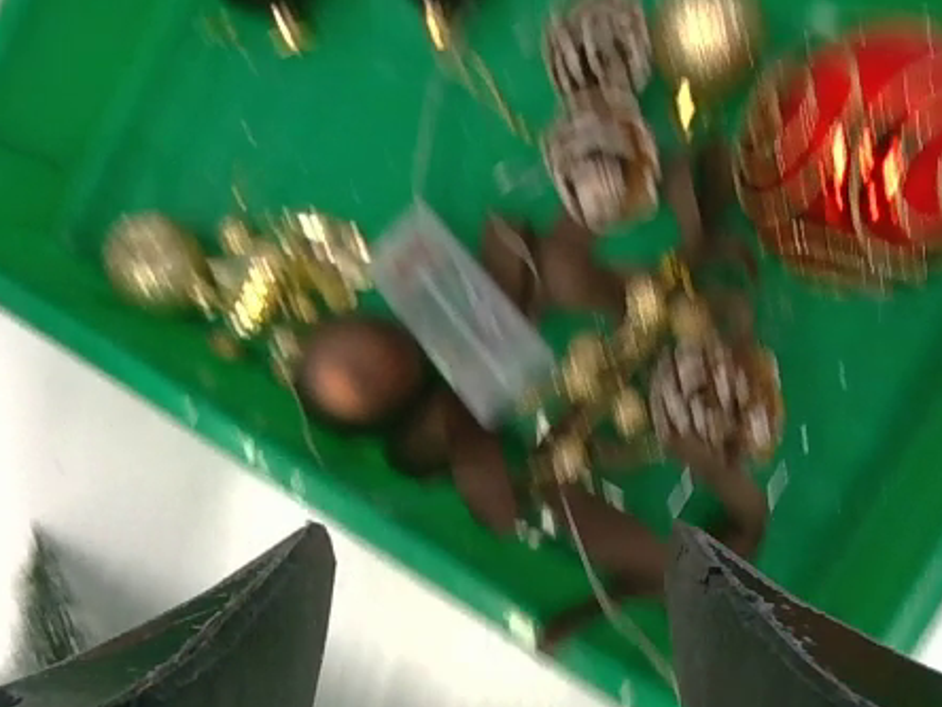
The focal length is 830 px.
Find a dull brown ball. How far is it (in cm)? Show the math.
Pixel: (361, 372)
Edges: (303, 360), (420, 388)
Apparent size = √((420 − 303)² + (388 − 360)²) = 120 px
Real size ≈ 4.1 cm
Distance = focal length × real size / apparent size = 830 × 4.1 / 120 = 28.4 cm
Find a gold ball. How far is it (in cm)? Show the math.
Pixel: (705, 22)
Edges: (658, 7), (755, 56)
Apparent size = √((755 − 658)² + (56 − 7)²) = 109 px
Real size ≈ 3.5 cm
Distance = focal length × real size / apparent size = 830 × 3.5 / 109 = 26.7 cm
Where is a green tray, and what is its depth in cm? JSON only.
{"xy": [102, 107], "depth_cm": 34.0}
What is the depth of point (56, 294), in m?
0.298
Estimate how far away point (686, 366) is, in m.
0.266
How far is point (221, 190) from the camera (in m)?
0.335
